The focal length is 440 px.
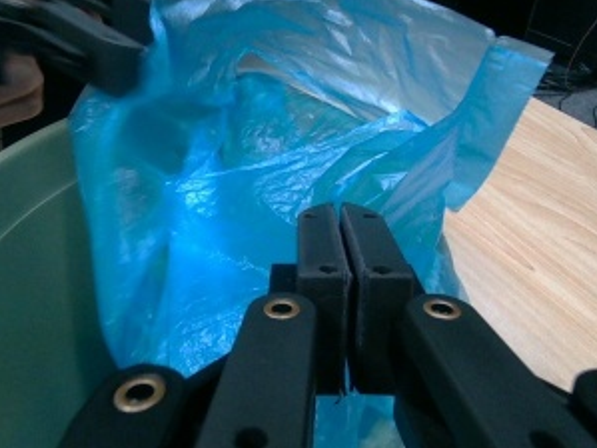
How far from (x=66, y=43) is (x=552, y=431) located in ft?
0.602

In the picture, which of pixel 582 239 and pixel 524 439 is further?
pixel 582 239

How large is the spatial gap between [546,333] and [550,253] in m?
0.077

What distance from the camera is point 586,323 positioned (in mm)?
322

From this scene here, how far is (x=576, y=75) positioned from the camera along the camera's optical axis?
1.471m

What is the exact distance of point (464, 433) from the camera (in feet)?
0.167

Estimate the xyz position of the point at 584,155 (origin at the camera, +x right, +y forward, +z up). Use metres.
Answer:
(0.287, 0.437, 0.069)

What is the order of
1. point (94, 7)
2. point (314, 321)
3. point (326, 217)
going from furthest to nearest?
point (94, 7), point (326, 217), point (314, 321)

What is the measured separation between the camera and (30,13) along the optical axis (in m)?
0.154

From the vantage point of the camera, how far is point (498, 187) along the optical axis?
42.1cm

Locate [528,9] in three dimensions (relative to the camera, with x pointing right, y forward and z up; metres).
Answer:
(0.769, 1.449, 0.720)

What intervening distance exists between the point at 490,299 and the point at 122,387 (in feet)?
1.109

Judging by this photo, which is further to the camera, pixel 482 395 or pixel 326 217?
pixel 326 217

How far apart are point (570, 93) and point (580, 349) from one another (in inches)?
58.40

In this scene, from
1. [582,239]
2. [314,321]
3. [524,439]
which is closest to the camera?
[524,439]

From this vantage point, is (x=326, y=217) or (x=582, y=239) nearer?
(x=326, y=217)

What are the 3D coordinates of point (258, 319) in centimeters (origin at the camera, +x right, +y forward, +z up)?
(-0.6, 6.9, -1.5)

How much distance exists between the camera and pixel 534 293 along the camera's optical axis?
343 mm

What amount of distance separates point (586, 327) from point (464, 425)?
335 mm

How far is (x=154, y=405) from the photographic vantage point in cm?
5.3

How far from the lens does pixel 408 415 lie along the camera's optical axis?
0.233ft

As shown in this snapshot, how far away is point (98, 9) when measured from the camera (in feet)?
0.650

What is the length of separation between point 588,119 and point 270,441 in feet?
5.473
